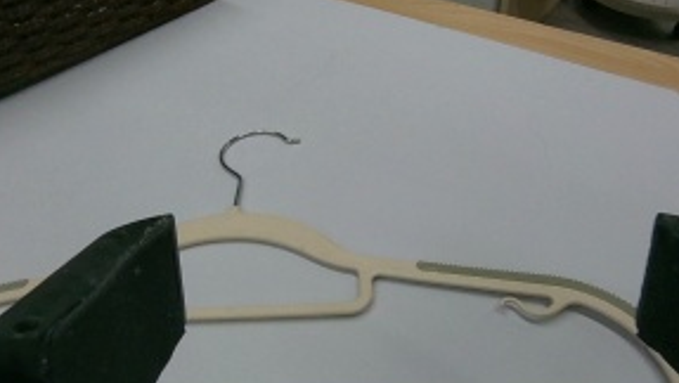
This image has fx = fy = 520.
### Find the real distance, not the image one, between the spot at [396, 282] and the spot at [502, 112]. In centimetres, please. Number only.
16.6

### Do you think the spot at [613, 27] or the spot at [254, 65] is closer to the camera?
spot at [254, 65]

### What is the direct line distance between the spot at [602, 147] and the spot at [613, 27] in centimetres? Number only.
165.9

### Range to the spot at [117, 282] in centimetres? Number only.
7.4

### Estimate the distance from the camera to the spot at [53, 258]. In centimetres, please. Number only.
28.2

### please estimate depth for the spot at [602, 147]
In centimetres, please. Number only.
31.7

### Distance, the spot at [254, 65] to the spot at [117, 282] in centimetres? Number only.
37.5

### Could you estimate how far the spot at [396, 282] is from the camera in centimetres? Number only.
25.2

